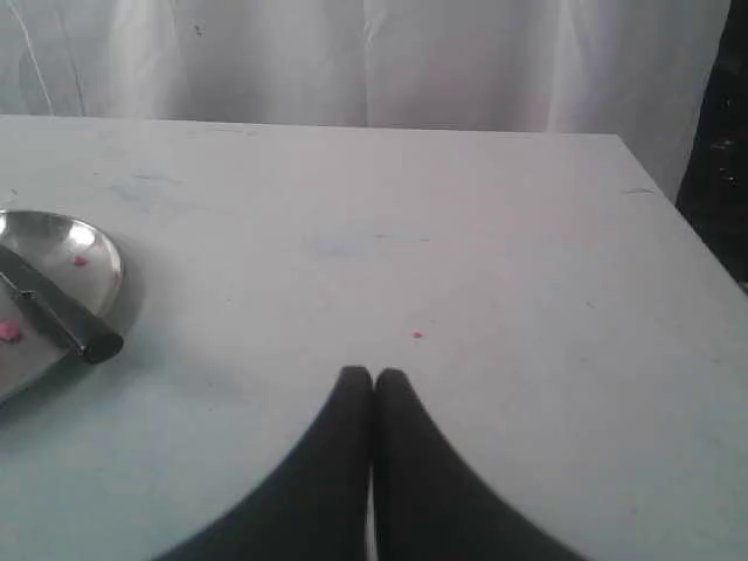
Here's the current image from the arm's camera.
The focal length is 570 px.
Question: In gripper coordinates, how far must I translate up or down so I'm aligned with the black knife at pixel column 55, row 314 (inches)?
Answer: Down by 3.7 inches

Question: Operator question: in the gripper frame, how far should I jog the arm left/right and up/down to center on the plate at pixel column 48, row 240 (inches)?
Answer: Left by 10.2 inches, then down by 3.1 inches

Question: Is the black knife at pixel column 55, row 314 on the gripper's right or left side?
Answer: Left

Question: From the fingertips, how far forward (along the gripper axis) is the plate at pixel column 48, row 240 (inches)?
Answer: 13.6 inches

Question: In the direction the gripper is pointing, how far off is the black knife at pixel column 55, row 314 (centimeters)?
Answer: 23.8 centimeters

